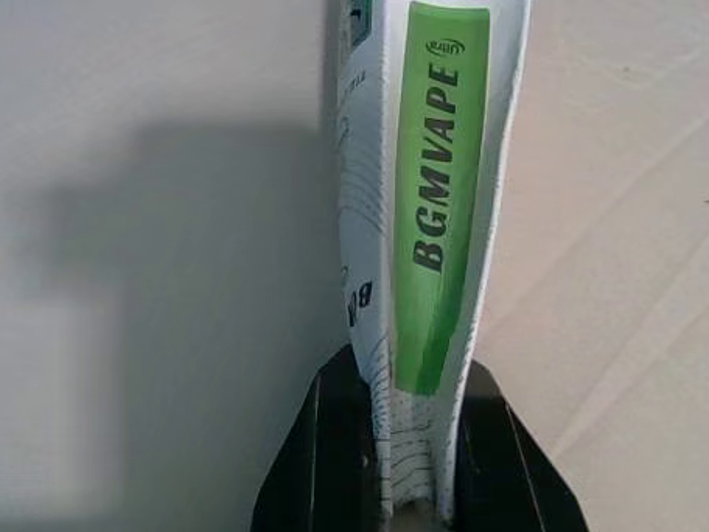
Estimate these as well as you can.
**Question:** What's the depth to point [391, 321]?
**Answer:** 8.8 cm

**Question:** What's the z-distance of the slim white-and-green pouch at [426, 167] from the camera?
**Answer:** 10.7 cm

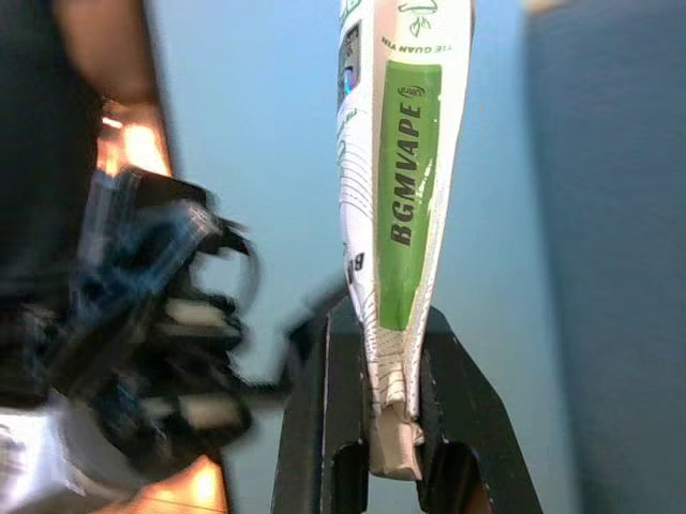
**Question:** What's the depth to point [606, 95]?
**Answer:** 28.0 cm

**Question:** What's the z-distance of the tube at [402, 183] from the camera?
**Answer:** 8.5 cm

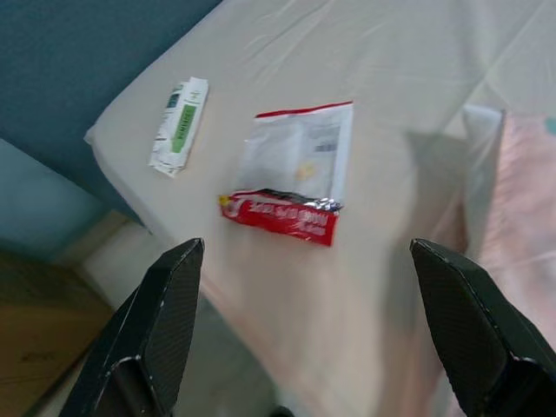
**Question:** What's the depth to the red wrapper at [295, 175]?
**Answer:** 39.4 cm

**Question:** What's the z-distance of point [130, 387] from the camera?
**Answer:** 6.6 cm

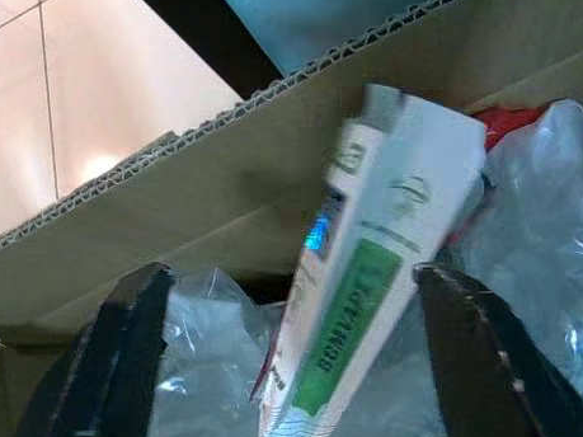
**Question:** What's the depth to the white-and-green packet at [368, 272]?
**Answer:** 15.7 cm

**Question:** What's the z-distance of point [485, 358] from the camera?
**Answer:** 8.1 cm

